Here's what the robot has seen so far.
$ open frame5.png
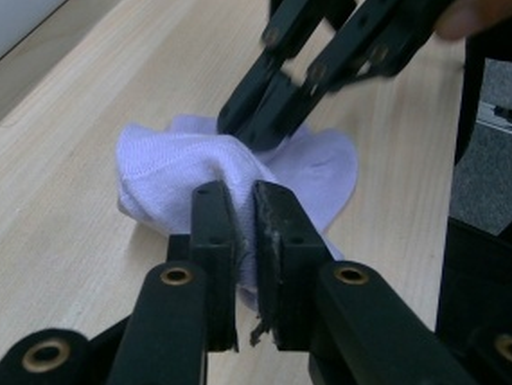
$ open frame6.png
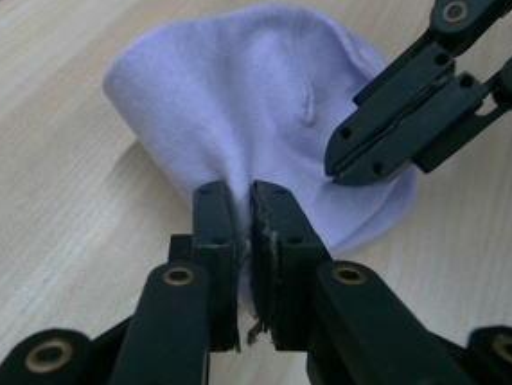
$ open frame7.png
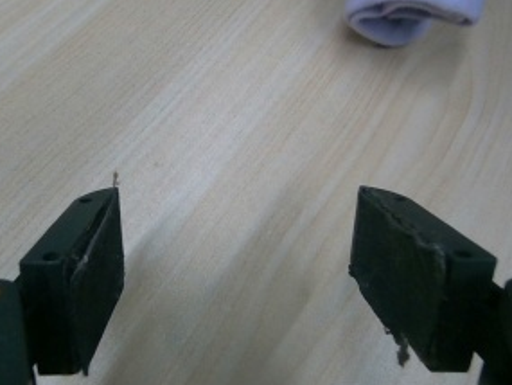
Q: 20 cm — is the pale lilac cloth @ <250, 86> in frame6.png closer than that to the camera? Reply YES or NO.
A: YES
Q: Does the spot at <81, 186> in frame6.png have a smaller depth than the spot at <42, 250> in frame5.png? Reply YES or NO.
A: YES
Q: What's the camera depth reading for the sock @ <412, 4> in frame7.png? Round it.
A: approximately 14 cm
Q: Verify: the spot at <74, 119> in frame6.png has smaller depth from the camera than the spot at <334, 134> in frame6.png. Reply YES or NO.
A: NO
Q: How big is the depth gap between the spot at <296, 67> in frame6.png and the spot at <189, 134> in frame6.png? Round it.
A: approximately 4 cm
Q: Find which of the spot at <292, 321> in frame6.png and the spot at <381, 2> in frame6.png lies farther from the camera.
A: the spot at <381, 2> in frame6.png
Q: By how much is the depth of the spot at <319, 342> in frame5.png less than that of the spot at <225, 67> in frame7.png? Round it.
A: 8 cm
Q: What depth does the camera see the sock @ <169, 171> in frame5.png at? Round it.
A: approximately 10 cm
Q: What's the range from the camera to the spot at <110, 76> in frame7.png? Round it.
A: approximately 14 cm
